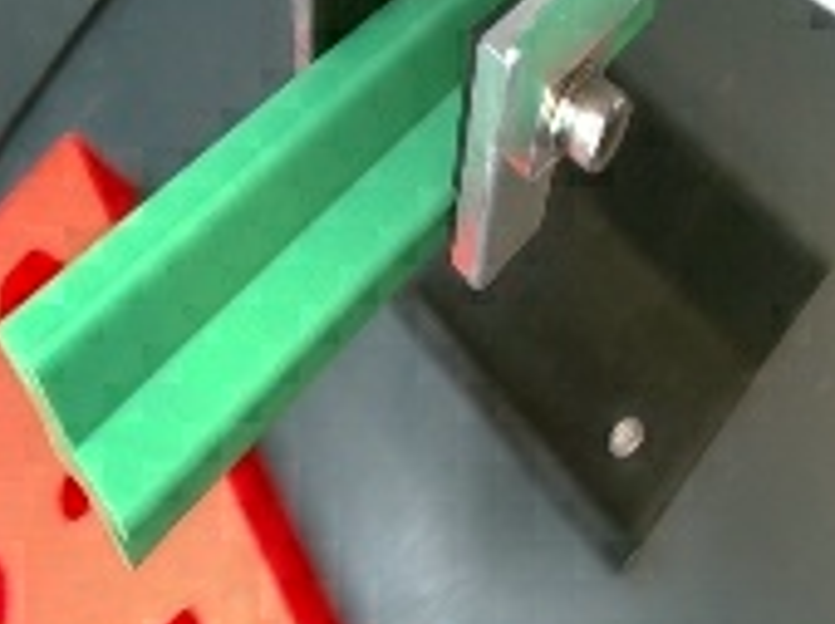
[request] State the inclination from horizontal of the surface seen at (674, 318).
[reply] 1°.
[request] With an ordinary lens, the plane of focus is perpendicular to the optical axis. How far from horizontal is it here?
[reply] 19°.
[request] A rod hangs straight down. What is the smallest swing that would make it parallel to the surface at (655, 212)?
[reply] 38°.
